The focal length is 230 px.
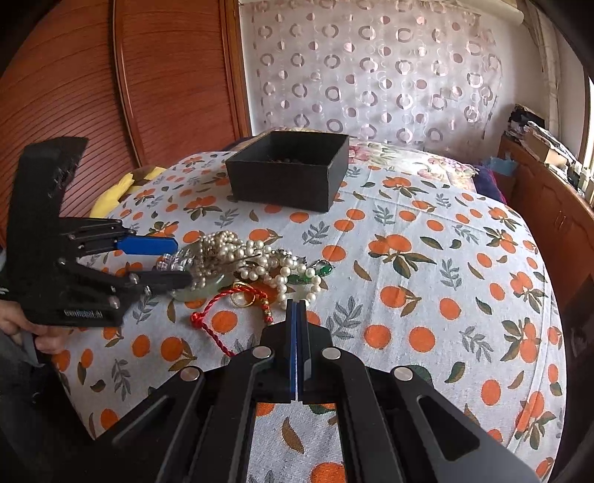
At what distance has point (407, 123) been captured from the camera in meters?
1.617

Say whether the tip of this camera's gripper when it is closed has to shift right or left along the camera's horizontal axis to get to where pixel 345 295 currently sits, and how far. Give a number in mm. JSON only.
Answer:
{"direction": "right", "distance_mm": 37}

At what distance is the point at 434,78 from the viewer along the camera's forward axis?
1.214m

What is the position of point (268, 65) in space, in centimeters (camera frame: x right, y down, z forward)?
(-26.6, -179.5, 167.7)

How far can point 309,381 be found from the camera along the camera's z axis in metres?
0.073

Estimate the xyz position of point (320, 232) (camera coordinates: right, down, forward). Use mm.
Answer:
(25, -18, 230)

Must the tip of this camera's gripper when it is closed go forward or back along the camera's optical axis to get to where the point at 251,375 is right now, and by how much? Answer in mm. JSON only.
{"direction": "back", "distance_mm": 62}

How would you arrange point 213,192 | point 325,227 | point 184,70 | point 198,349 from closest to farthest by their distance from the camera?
point 198,349 → point 325,227 → point 213,192 → point 184,70

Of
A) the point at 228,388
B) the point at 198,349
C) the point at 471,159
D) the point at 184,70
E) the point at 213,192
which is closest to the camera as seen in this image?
the point at 228,388

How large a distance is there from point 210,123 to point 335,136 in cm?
108.2

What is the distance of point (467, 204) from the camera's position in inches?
10.02

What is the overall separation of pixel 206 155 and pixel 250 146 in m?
0.222

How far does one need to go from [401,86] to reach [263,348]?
2.143 m

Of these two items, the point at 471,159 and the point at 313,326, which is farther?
the point at 471,159

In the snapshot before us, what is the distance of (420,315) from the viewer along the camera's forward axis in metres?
0.152

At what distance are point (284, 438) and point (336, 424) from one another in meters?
0.032

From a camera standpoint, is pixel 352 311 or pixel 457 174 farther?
pixel 457 174

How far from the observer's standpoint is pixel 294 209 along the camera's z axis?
0.263m

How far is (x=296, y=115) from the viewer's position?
6.465ft

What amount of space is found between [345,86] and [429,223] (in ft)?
6.558

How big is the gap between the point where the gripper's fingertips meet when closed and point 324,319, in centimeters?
4.0

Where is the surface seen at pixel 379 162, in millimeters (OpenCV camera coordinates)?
(410, -433, 1015)

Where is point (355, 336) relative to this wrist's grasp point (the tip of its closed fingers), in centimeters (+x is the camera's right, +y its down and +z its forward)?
(4.1, 2.3, 1.9)

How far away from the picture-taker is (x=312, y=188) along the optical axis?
23.7 centimetres

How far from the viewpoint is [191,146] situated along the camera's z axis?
100.7 cm

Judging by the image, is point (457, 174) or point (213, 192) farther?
point (457, 174)

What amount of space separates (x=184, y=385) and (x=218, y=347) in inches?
3.70
